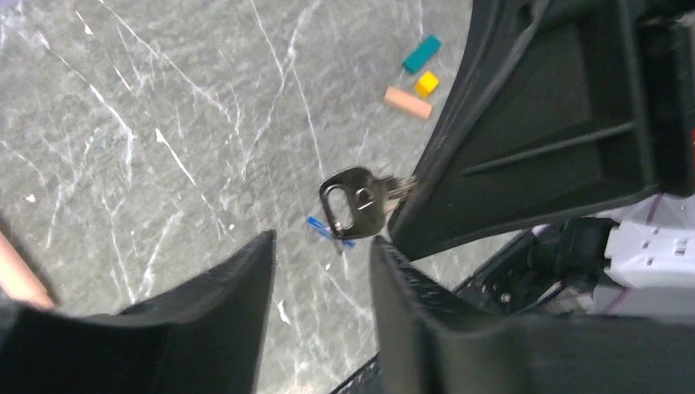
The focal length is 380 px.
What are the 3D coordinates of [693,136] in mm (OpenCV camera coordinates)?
(94, -16, 104)

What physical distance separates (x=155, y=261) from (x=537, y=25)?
20.04 inches

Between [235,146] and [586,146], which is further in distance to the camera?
[235,146]

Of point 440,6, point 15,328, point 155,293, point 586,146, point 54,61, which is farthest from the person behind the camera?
point 440,6

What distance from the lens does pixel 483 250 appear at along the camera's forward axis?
573mm

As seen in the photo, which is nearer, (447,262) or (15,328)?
(15,328)

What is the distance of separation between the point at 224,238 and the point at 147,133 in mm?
185

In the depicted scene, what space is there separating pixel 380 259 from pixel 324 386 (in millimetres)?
443

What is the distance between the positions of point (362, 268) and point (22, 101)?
1.708 ft

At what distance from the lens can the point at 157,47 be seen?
550 millimetres

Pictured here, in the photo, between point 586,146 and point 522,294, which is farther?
point 522,294

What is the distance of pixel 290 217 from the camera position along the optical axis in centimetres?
53.2

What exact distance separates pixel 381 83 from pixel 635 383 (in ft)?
1.979

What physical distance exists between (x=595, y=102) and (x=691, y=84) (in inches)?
0.87

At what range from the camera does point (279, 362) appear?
1.614ft

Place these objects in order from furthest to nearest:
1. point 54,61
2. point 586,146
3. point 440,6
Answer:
point 440,6
point 54,61
point 586,146

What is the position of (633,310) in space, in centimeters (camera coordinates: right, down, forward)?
(44.1, 17.4, 59.1)

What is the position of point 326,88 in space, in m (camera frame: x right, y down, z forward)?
(-0.033, -0.167, 0.582)

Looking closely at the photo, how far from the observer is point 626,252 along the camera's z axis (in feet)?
1.357

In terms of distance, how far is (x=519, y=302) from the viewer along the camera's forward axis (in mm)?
559

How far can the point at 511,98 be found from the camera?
11.8cm

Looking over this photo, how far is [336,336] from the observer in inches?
20.12

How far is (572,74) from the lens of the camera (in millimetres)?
117
